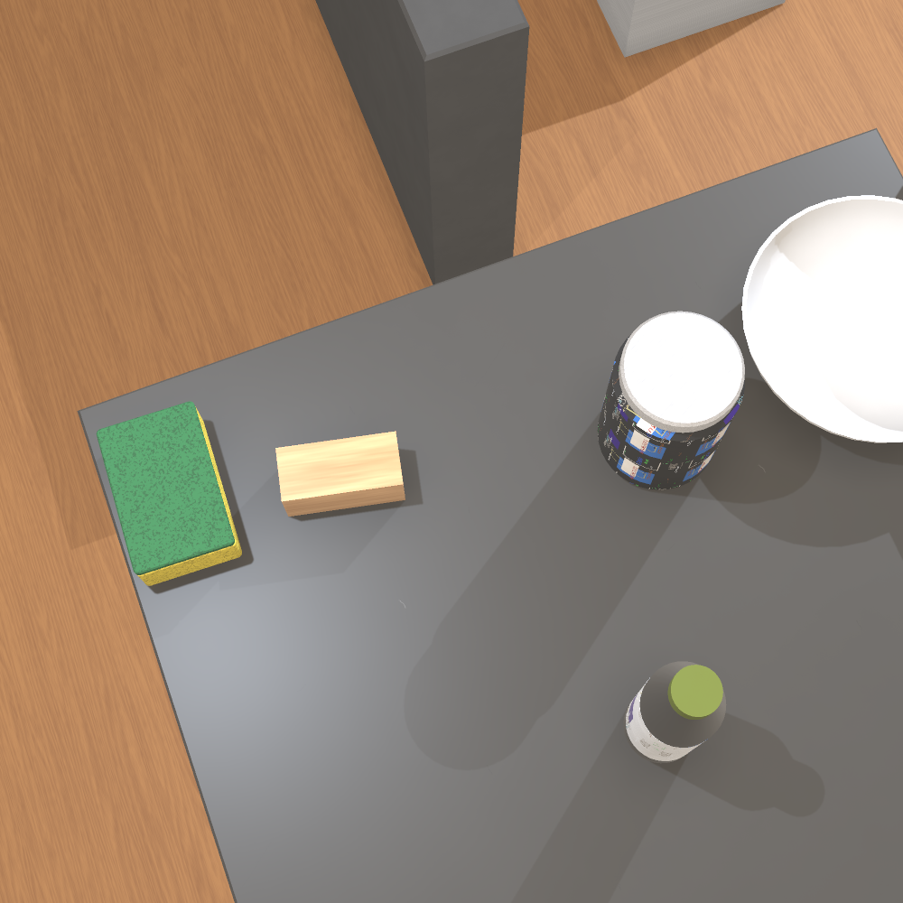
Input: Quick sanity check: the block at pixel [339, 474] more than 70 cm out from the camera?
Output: Yep.
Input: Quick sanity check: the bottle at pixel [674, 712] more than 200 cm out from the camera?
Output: Nope.
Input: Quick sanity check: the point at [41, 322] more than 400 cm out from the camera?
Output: Nope.
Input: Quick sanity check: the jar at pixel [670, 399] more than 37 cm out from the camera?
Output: Yep.
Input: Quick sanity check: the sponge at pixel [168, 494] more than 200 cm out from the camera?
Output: Nope.
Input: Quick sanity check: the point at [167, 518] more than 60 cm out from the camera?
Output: Yep.
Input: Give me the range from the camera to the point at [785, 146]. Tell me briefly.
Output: About 205.1 cm.
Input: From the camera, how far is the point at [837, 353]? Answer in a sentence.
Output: I'd say 105.7 cm.
